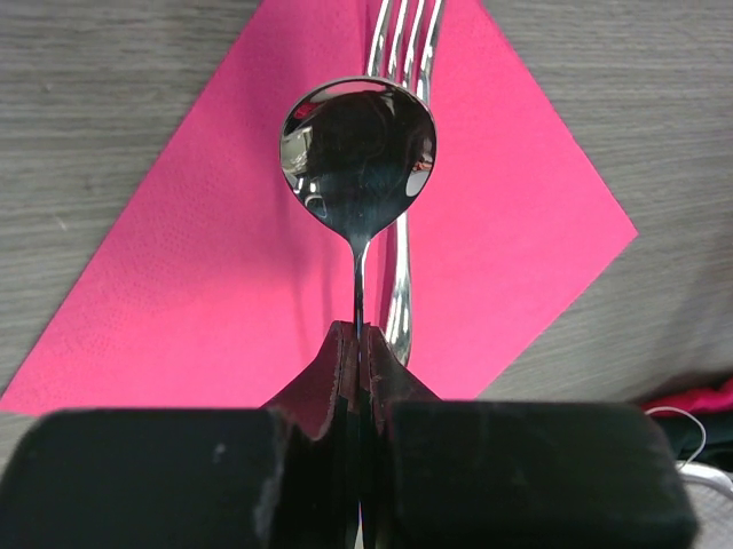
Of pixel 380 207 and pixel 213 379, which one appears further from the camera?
pixel 213 379

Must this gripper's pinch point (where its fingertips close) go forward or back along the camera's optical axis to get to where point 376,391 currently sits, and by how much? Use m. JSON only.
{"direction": "back", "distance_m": 0.062}

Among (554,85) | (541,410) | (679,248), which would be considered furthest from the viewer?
(679,248)

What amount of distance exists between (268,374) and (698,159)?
0.23 meters

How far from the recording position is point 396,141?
11.2 cm

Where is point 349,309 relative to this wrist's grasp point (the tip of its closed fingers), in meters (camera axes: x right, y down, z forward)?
(-0.004, -0.005, 0.037)

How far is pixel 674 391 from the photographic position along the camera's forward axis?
1.149ft

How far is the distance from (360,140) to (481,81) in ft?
0.22

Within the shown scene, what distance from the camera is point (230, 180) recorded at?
0.462 feet

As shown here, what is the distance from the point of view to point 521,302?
0.733 ft

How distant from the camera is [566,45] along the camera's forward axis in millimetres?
158

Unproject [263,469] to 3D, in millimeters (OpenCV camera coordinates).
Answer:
(-7, 13, 31)

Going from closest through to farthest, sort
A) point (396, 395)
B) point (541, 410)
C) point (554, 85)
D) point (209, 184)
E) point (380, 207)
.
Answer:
1. point (541, 410)
2. point (396, 395)
3. point (380, 207)
4. point (209, 184)
5. point (554, 85)

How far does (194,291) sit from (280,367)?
0.05 meters

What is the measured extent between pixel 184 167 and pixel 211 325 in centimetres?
6.1

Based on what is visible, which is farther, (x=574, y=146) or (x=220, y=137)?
(x=574, y=146)

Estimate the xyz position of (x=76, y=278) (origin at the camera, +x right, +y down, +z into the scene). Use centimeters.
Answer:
(-9.2, 0.0, 14.0)

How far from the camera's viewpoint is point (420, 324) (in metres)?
0.21

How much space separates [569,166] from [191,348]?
6.67 inches

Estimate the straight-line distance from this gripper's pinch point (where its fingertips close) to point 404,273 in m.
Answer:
0.04

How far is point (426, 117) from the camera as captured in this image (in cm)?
11.1

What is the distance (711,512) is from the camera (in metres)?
0.37

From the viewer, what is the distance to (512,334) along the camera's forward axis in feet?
0.77

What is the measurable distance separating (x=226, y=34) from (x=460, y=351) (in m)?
0.17

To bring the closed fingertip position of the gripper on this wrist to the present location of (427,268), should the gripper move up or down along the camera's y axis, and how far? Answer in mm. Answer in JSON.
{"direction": "up", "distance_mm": 22}

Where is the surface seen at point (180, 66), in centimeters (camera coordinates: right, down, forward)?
(-5.0, -5.7, 12.0)
